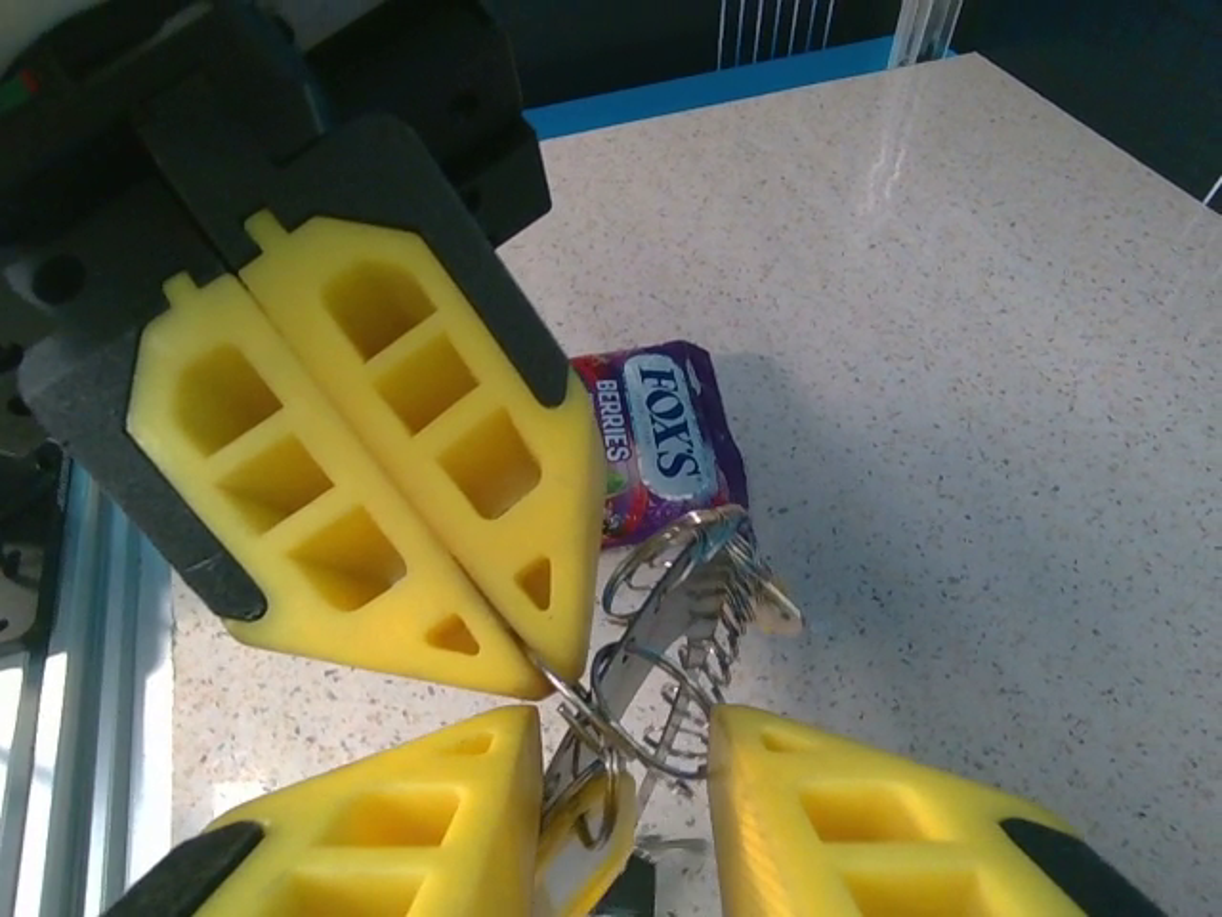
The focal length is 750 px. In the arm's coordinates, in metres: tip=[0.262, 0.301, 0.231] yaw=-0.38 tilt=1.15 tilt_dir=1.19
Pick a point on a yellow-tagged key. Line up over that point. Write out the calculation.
Yellow-tagged key: at (575, 839)
Spot straight below the gripper: (625, 763)
Gap right in the picture ≈ -0.006 m
Gap up in the picture ≈ -0.009 m
Picture right, in the arm's axes = (cos(yaw), sin(yaw)) = (cos(-0.38), sin(-0.38)) = (0.929, -0.371)
Picture up, in the arm's axes = (-sin(yaw), cos(yaw)) = (0.371, 0.929)
Move = gap right × picture right + gap up × picture up = -0.006 × (0.929, -0.371) + (-0.009) × (0.371, 0.929) = (-0.009, -0.006) m
Target = tip + move = (0.262, 0.301) + (-0.009, -0.006) = (0.253, 0.295) m
Distance to move = √((-0.009)² + (-0.006)²) = 0.011 m
Lined up already (within 0.02 m)? 0.011 < 0.02, so yes
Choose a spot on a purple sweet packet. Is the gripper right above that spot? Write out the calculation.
Purple sweet packet: at (646, 436)
Spot straight below the gripper: (625, 763)
Gap right in the picture ≈ 0.013 m
Gap up in the picture ≈ 0.214 m
Picture right, in the arm's axes = (cos(yaw), sin(yaw)) = (cos(-0.38), sin(-0.38)) = (0.929, -0.371)
Picture up, in the arm's axes = (-sin(yaw), cos(yaw)) = (0.371, 0.929)
Move = gap right × picture right + gap up × picture up = 0.013 × (0.929, -0.371) + 0.214 × (0.371, 0.929) = (0.091, 0.194) m
Target = tip + move = (0.262, 0.301) + (0.091, 0.194) = (0.353, 0.495) m
Distance to move = √(0.091² + 0.194²) = 0.214 m
Lined up (within 0.02 m)? 0.214 ≥ 0.02, so no
